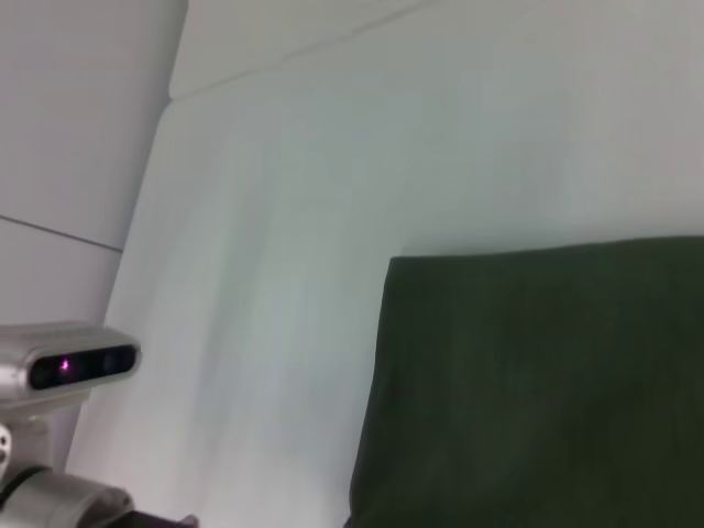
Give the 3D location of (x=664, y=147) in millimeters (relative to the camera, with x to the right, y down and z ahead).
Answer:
(150, -58, 329)

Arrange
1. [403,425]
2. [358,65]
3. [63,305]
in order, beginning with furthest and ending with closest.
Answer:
1. [63,305]
2. [358,65]
3. [403,425]

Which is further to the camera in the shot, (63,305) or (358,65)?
(63,305)

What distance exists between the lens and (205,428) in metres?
0.594

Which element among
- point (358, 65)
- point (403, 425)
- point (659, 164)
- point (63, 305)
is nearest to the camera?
point (659, 164)

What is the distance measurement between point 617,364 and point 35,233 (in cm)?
72.6

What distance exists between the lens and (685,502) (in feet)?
0.897

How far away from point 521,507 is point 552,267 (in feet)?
0.403

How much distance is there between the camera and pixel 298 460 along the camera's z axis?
480 millimetres

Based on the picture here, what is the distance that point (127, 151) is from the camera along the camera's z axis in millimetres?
889

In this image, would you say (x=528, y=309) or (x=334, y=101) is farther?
(x=334, y=101)

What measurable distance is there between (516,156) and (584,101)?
48 millimetres

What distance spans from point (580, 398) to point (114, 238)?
2.330 ft

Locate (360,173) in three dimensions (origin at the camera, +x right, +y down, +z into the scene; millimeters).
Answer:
(1, -71, 514)

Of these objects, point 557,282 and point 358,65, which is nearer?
point 557,282

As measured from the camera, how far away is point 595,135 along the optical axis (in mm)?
361

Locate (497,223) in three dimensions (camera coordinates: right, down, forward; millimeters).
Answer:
(82, -24, 393)

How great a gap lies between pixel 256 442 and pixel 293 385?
0.194 feet

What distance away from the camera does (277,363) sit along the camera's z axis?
53.4 cm

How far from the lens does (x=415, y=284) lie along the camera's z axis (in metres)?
0.427

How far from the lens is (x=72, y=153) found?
0.844m

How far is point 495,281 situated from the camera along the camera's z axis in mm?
380

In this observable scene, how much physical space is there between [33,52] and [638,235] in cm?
75.5
